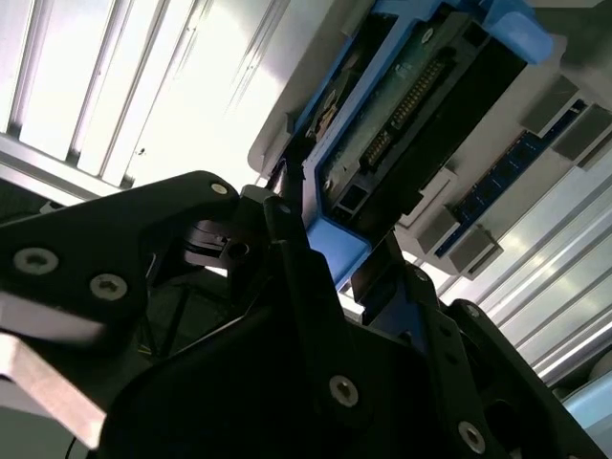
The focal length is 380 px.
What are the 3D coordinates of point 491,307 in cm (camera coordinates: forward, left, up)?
(36.0, -17.9, -7.6)

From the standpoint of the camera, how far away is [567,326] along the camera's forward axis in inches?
14.80

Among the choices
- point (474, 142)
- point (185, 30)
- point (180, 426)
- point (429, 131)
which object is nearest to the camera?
point (180, 426)

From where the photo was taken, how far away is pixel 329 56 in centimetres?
23.8

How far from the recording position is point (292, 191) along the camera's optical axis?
0.13 metres

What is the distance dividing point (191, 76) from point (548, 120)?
230 mm

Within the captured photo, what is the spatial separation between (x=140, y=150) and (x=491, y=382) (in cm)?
25.9

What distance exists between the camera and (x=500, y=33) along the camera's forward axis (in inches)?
3.54

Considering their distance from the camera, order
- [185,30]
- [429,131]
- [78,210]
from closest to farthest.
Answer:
[78,210] → [429,131] → [185,30]

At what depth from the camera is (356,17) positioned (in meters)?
0.22

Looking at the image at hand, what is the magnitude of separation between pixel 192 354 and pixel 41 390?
0.02 m

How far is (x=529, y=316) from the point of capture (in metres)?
0.37

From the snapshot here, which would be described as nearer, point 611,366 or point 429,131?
point 429,131

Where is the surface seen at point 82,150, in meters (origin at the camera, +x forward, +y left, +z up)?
(0.269, 0.158, 0.055)

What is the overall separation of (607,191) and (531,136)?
0.11 metres

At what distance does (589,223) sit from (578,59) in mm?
255

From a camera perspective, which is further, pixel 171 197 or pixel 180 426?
pixel 171 197

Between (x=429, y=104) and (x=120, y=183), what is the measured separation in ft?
0.82

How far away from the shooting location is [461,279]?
0.34m

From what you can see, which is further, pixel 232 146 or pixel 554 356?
pixel 554 356

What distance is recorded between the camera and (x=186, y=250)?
10.0 cm

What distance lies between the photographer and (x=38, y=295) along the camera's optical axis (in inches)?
2.27

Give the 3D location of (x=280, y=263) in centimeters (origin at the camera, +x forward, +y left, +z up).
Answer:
(8.9, 0.5, -0.8)
